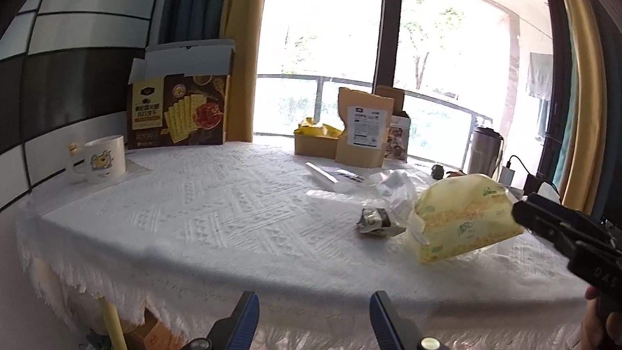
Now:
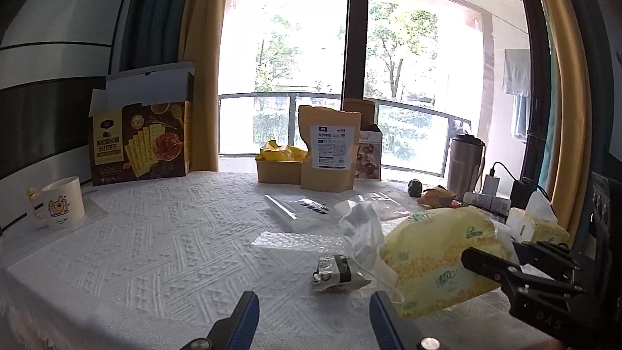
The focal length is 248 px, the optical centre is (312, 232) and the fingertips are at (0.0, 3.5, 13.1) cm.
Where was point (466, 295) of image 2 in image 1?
[481, 243]
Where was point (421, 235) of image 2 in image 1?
[445, 192]
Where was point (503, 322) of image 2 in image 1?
[512, 278]
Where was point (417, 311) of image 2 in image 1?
[442, 254]
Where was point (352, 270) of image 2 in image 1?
[391, 219]
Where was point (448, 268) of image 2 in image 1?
[467, 220]
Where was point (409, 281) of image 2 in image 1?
[435, 229]
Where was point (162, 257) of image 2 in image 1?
[217, 204]
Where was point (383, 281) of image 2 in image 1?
[414, 228]
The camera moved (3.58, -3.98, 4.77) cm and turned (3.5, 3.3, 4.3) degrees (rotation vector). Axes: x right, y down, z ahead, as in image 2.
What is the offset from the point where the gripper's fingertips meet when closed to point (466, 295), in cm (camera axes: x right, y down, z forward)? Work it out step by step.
In image 1: (481, 243)
Lens distortion: too large to triangulate
Estimated depth ≈ 17.0 cm
Right of the camera ≈ 12.6 cm
Down from the camera ≈ 5.2 cm
Offset = (right, down, depth) − fingertips = (12.6, 5.2, 17.0) − (0.0, 3.5, 13.1) = (12.6, 1.7, 3.9) cm
Between the fingers? no
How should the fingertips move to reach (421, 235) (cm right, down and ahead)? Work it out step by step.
In image 1: (445, 192)
Lens distortion: too large to triangulate
Estimated depth ≈ 19.3 cm
Right of the camera ≈ 9.1 cm
Down from the camera ≈ 0.2 cm
Offset = (right, down, depth) − fingertips = (9.1, 0.2, 19.3) − (0.0, 3.5, 13.1) = (9.1, -3.3, 6.2) cm
Between the fingers? no
